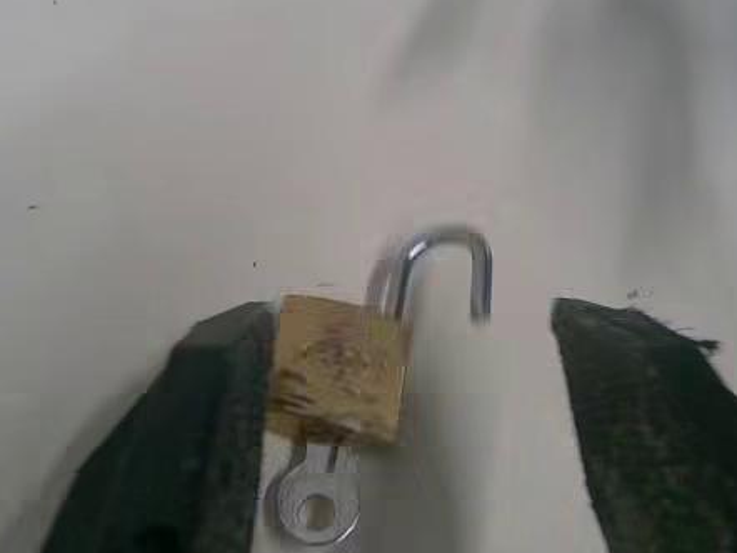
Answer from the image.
Depth-wise, point (647, 447) or the key at (314, 497): which comes first?
That's point (647, 447).
Range to the brass padlock at (340, 368) (centimeters)?
10.6 cm from the camera.
If I'm looking through this camera, how far away is point (656, 410) (centimeters)?
It's roughly 7.2 cm from the lens.
How far apart are point (347, 438) and point (656, 410) in real space, point to point (centimeters)?
About 4.9 cm, straight-line.
I'd like the distance from the camera to point (494, 498). Measure in centimeters.
It's 11.5 cm away.
Say the depth of point (371, 543). Measure in centimeters.
About 10.4 cm from the camera.
How far is point (686, 465) from me, looking through this camera (centimeters)?
6.7 cm or so.
What is the distance between the camera and point (347, 438) (centimeters)?
10.5 cm, roughly.
